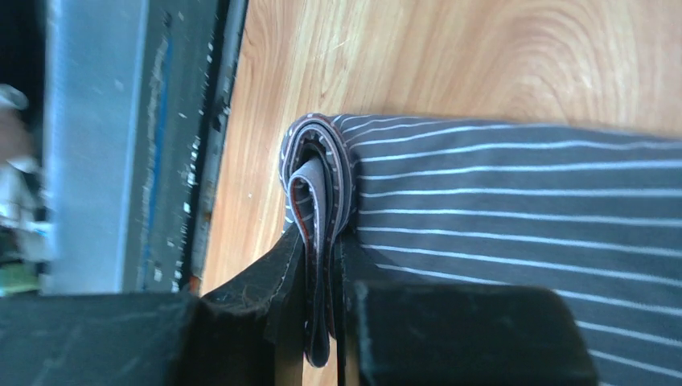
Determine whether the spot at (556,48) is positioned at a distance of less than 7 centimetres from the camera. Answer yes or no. no
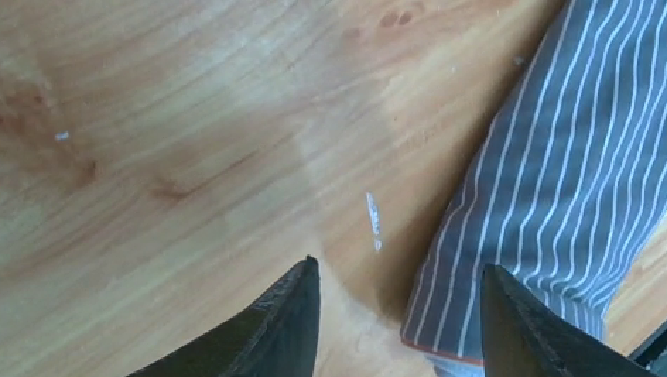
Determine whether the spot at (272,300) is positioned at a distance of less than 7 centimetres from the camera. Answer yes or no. no
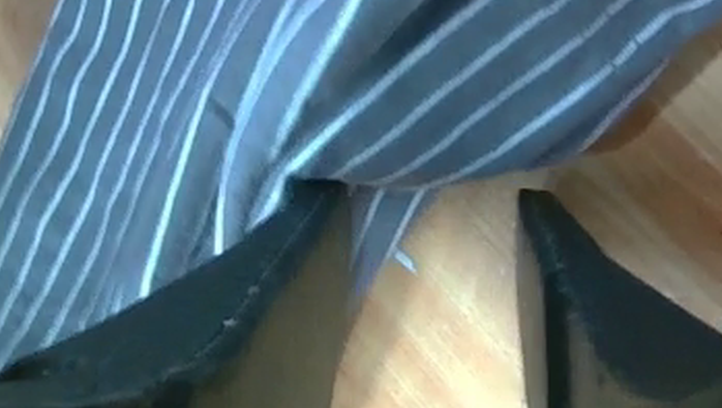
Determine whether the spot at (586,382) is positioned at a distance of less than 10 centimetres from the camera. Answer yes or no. yes
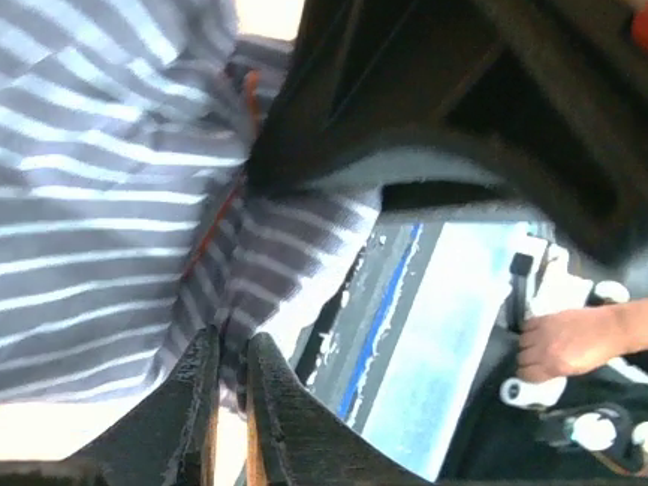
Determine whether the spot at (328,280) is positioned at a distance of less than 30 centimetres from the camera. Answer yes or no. yes
